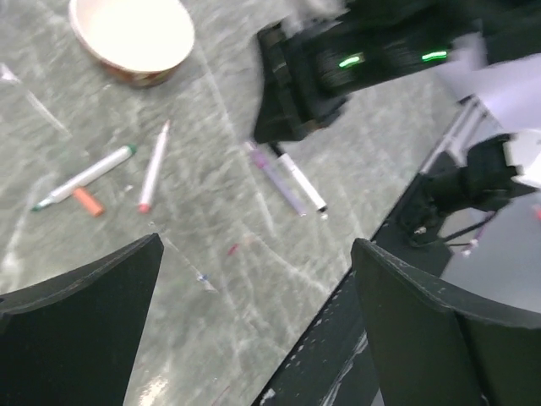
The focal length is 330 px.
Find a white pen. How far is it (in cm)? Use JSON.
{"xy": [153, 169], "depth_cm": 35.9}
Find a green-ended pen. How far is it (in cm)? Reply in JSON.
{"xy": [100, 168], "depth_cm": 33.6}
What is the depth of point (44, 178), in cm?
31.9
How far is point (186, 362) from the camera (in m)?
0.33
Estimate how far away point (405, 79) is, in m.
0.60
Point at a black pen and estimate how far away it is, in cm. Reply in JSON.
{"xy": [284, 158], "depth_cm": 43.3}
